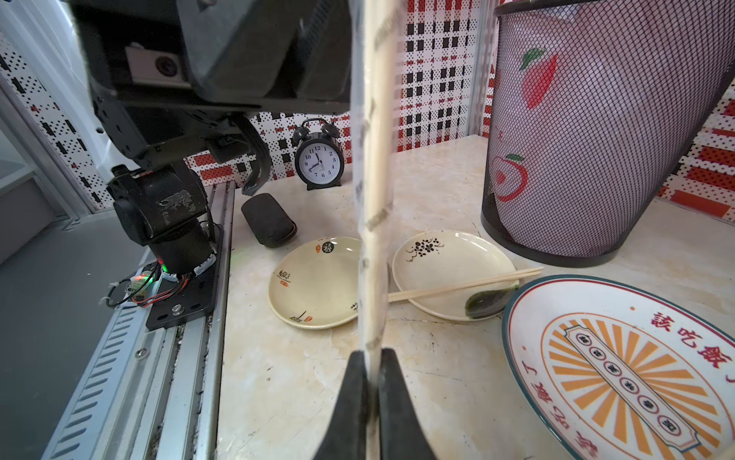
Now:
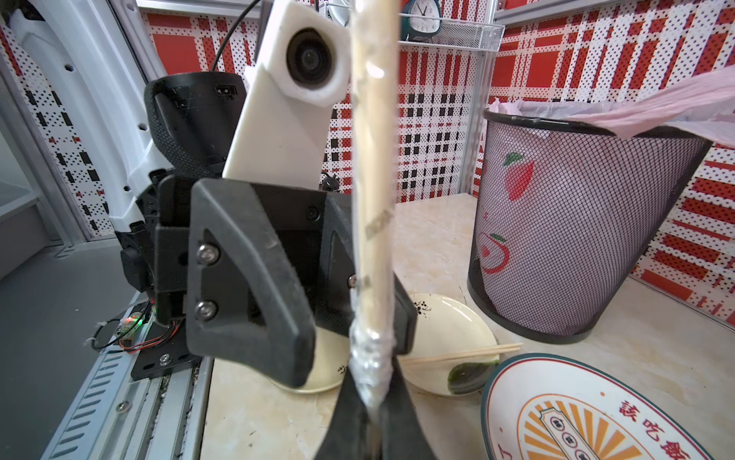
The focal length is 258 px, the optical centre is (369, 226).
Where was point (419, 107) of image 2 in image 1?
[420, 39]
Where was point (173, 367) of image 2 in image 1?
[186, 316]
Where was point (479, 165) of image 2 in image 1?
[489, 101]
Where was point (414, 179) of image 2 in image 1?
[418, 125]
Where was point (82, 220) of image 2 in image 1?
[83, 193]
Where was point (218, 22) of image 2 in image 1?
out of view
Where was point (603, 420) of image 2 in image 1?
[633, 333]
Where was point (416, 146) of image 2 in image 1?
[419, 86]
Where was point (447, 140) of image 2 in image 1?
[452, 77]
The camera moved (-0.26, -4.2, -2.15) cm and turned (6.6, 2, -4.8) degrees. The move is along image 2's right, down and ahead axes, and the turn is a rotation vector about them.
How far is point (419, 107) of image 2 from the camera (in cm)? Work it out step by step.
Same point in image 1: (420, 39)
Lens distortion: small, but non-square pixels can throw off triangulation
Depth by eye ≈ 74.5 cm
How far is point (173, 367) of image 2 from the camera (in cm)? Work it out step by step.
Same point in image 1: (186, 316)
Lens distortion: small, but non-square pixels can throw off triangulation
Depth by eye ≈ 30.9 cm
